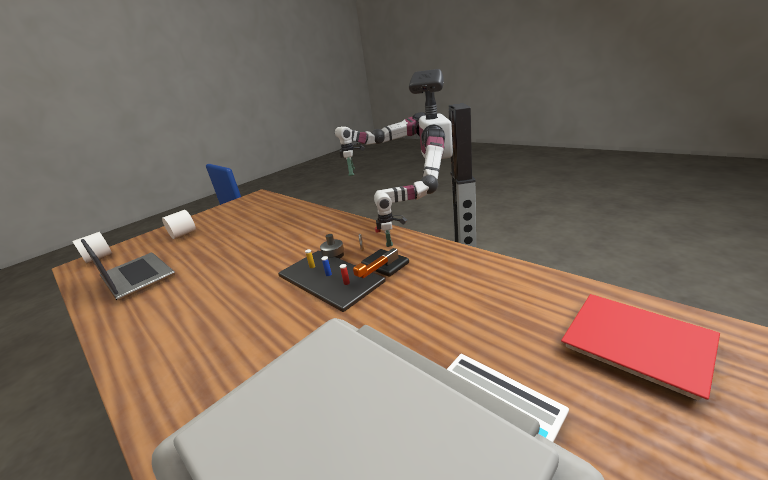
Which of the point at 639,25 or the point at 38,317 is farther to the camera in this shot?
the point at 639,25

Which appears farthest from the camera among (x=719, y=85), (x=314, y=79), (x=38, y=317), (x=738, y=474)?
(x=314, y=79)

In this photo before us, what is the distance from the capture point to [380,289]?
1.41 meters

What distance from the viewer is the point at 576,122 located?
16.291 ft

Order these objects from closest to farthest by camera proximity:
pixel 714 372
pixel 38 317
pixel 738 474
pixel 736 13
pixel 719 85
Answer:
pixel 738 474 < pixel 714 372 < pixel 38 317 < pixel 736 13 < pixel 719 85

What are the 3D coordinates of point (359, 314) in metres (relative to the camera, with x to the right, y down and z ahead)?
(-0.090, 0.274, 1.292)

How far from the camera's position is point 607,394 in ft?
2.90

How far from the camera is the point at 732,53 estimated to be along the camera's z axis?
3696mm

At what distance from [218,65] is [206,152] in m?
1.28

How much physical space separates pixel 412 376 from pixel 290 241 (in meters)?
1.49

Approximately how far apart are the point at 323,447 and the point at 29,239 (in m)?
5.52

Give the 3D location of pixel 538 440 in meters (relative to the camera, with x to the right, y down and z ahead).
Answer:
(0.194, 0.252, 0.442)

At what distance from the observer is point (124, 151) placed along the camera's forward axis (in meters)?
4.61

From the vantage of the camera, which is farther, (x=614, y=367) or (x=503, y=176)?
(x=503, y=176)

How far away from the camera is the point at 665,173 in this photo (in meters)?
3.87

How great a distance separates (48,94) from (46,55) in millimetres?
412

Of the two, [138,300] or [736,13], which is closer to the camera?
[138,300]

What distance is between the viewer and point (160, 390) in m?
1.10

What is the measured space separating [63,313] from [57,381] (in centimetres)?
100.2

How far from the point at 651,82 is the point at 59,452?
6222mm

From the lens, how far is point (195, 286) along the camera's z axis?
1632 millimetres

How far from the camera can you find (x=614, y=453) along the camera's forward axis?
76.1 cm

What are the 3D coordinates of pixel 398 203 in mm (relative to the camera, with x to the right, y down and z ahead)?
(172, -432, 4161)
